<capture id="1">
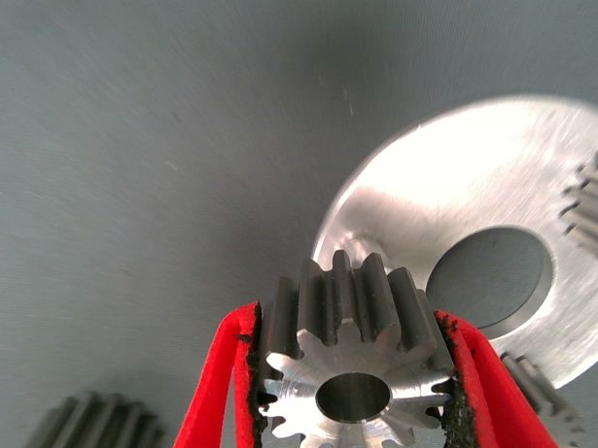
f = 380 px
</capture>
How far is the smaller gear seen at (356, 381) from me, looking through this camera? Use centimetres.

8.4 centimetres

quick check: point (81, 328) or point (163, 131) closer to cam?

point (163, 131)

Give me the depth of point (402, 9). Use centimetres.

11.1 centimetres

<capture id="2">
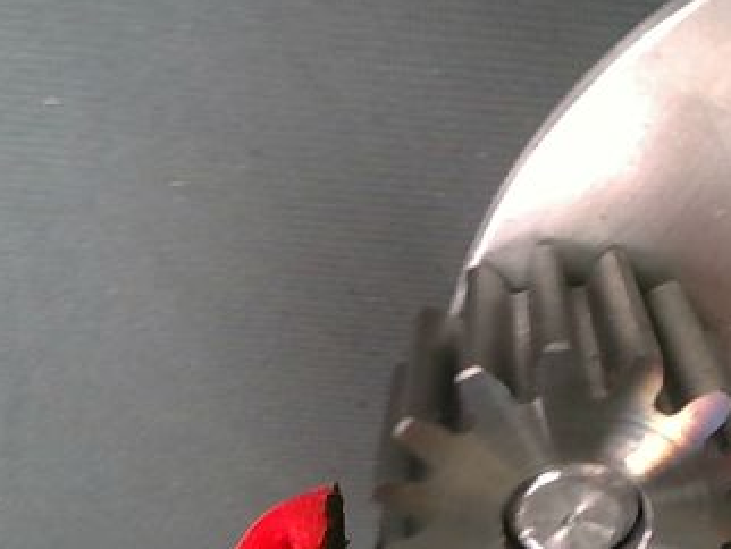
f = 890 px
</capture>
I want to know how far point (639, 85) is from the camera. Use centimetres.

9.4 centimetres

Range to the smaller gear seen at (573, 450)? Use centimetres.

8.5 centimetres

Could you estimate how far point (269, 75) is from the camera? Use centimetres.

10.6 centimetres

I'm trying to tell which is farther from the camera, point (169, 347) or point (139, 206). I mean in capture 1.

point (169, 347)

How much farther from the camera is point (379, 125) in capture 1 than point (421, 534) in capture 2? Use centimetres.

3.2 centimetres

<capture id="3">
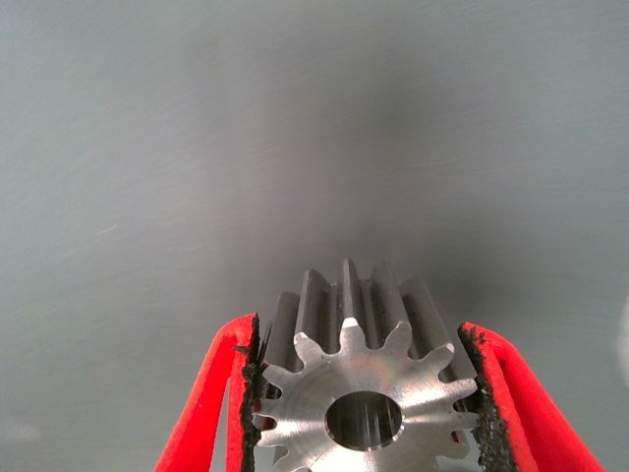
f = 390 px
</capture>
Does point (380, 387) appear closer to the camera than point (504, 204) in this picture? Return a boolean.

true

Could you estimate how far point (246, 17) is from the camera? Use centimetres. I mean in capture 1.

10.9 centimetres

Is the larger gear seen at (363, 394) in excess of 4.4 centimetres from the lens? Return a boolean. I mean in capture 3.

true

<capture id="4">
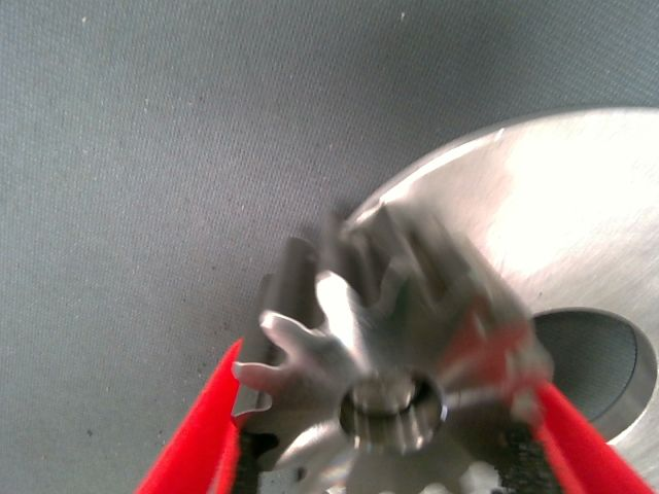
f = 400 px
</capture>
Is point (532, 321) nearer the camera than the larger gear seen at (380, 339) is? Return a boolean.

false

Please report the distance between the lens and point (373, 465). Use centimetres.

7.2 centimetres

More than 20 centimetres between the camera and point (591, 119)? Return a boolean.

false

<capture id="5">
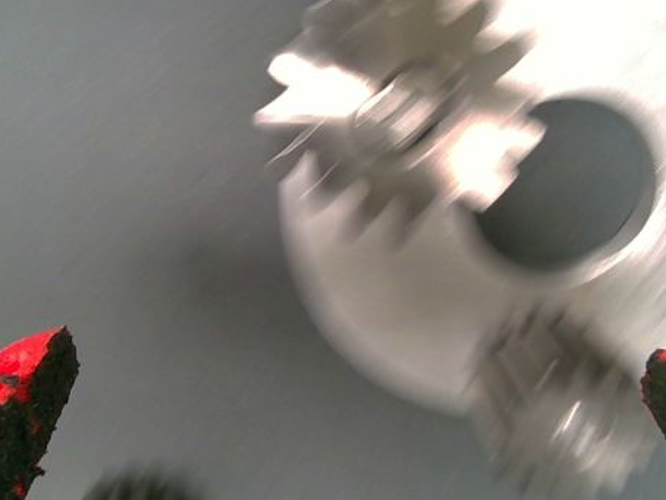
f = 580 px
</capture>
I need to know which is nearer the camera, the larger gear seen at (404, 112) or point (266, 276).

the larger gear seen at (404, 112)

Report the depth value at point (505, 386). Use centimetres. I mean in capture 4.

6.6 centimetres

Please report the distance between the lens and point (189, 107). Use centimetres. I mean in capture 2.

10.8 centimetres

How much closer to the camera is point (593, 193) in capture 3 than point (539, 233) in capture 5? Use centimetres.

2.3 centimetres

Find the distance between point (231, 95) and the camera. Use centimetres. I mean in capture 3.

13.0 centimetres

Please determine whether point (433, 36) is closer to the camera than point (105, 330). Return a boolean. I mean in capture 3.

true

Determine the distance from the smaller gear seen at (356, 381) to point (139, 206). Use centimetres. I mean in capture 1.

8.8 centimetres

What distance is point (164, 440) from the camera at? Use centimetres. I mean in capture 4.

11.9 centimetres

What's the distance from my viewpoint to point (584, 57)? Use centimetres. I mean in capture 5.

13.6 centimetres

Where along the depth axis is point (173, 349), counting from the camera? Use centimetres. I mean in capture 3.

16.9 centimetres

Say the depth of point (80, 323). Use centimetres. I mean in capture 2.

12.2 centimetres

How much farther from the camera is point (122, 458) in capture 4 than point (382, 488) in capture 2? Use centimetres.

3.4 centimetres

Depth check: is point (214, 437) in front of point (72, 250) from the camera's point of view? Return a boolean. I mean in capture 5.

false

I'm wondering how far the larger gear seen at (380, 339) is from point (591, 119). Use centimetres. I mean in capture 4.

5.9 centimetres

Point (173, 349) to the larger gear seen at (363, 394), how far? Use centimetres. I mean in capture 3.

11.5 centimetres

